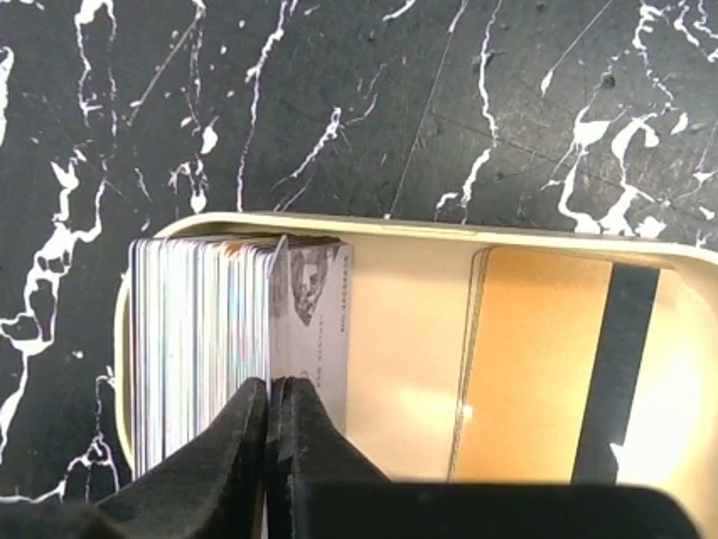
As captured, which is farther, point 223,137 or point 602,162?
point 223,137

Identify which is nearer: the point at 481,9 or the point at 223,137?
the point at 481,9

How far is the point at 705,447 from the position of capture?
0.200 metres

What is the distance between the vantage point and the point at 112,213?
24.6 centimetres

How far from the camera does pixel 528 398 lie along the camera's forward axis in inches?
8.25

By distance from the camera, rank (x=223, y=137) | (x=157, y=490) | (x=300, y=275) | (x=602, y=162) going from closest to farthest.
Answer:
(x=157, y=490), (x=300, y=275), (x=602, y=162), (x=223, y=137)

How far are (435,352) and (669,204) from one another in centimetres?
8.2

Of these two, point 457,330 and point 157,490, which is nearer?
point 157,490

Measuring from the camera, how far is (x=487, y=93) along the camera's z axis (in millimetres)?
211

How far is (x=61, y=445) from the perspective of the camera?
263mm

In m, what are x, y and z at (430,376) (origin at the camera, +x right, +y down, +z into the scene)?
(0.023, 0.035, 0.219)

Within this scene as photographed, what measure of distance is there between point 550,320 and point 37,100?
0.202 meters

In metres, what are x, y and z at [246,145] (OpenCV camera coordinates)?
(-0.039, -0.043, 0.231)

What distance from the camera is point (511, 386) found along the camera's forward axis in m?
0.211

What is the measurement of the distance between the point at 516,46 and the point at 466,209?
0.166 feet

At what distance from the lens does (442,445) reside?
8.65 inches

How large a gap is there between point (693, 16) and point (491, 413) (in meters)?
0.128

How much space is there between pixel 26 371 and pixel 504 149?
206 mm

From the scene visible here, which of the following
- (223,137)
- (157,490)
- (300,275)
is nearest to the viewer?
(157,490)

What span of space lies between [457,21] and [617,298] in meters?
0.097

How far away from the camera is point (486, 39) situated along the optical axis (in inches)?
8.24

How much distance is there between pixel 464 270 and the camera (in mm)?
212

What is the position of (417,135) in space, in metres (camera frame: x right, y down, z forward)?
(0.018, -0.042, 0.217)
